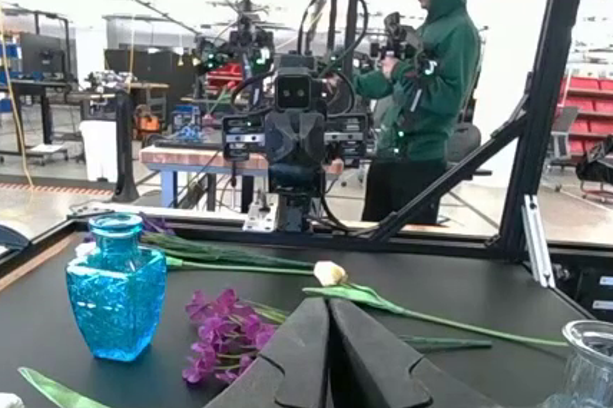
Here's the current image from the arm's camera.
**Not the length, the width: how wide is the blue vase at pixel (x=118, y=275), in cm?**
8.2 cm

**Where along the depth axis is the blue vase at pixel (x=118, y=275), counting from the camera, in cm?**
38.5 cm

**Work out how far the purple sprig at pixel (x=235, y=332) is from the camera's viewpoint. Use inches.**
17.4 in

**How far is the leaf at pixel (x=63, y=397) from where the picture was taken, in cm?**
33.6 cm

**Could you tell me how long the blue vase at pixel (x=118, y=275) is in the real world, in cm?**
13.3 cm

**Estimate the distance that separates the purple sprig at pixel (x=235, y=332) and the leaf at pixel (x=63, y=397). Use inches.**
6.2 in

